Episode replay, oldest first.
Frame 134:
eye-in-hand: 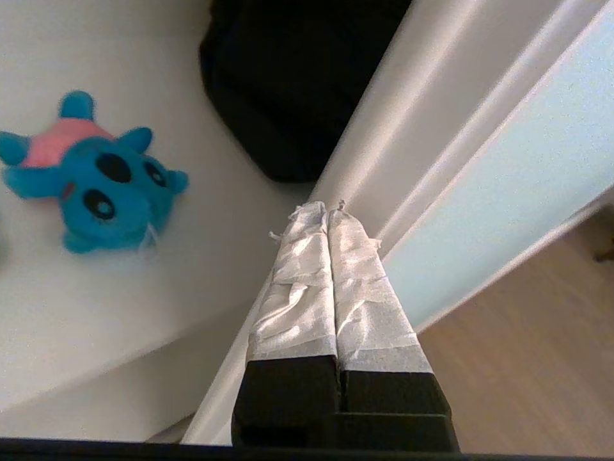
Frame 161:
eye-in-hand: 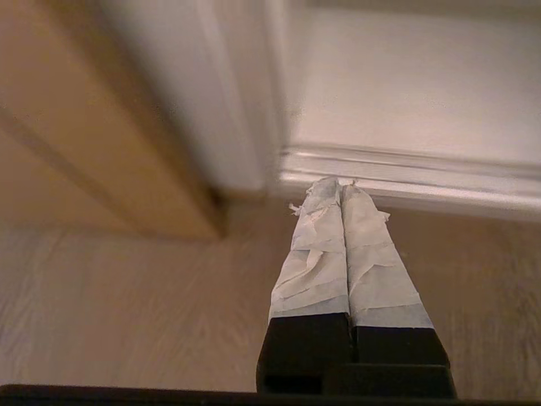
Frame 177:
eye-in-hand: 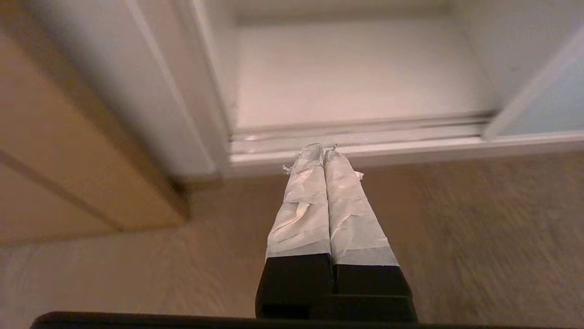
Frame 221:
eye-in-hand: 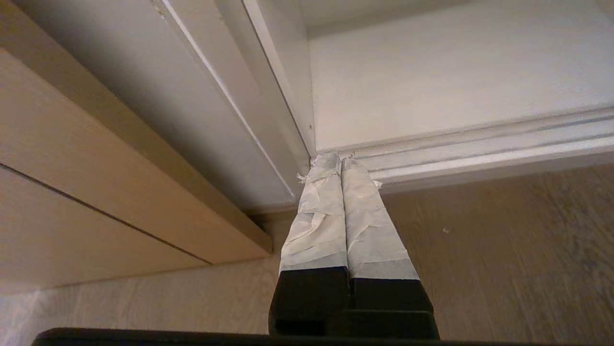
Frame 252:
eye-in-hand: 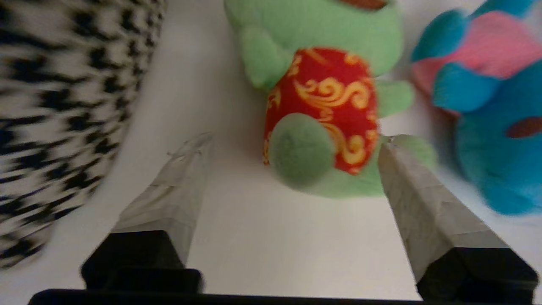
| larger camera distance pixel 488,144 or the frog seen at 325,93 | pixel 488,144 |
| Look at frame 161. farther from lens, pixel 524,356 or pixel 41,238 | pixel 41,238 |
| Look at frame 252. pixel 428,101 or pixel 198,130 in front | pixel 198,130 |
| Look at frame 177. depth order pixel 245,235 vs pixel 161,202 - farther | pixel 245,235 |
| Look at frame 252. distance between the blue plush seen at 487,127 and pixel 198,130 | 0.210 m |
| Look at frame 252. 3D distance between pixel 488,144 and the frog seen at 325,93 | 0.137 m |
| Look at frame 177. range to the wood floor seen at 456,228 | 0.725 m |
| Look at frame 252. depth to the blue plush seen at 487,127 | 0.199 m |
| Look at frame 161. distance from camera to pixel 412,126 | 0.778 m |
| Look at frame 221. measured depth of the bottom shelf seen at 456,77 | 0.753 m |
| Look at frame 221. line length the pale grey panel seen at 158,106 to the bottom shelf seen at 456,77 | 0.671 m |
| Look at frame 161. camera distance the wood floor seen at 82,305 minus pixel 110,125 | 0.324 m |
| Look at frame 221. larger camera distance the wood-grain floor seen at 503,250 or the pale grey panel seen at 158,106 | the wood-grain floor |
